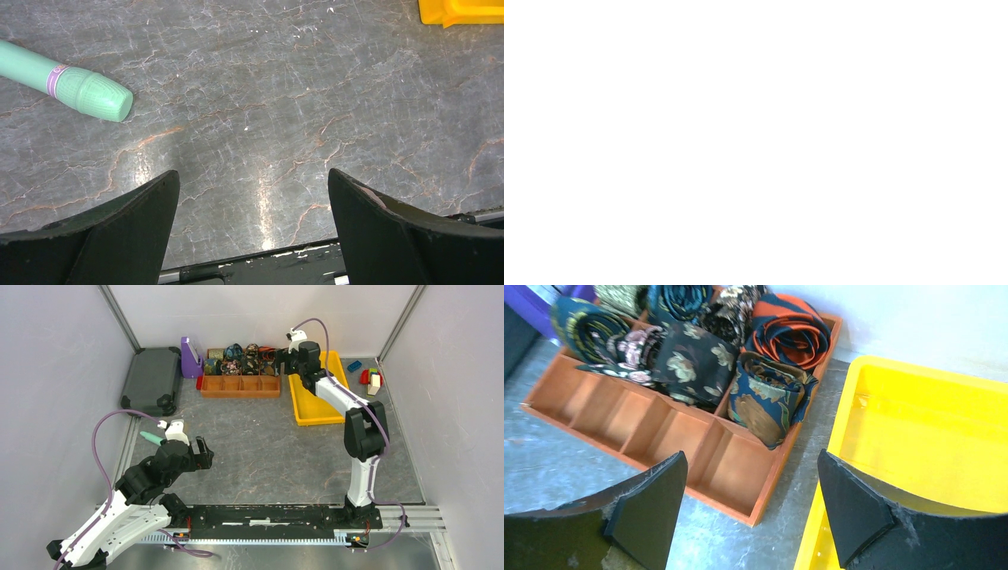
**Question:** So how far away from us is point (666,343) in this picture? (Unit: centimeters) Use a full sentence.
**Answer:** In camera coordinates, point (666,343) has a depth of 27.0 cm.

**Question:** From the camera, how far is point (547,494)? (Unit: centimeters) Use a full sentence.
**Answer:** The image puts point (547,494) at a depth of 34.4 cm.

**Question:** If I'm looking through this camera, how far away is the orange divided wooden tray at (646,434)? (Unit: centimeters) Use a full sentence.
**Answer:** The orange divided wooden tray at (646,434) has a depth from the camera of 32.2 cm.

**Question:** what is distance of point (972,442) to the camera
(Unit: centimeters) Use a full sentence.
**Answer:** From the viewpoint of this photo, point (972,442) is 28.3 cm away.

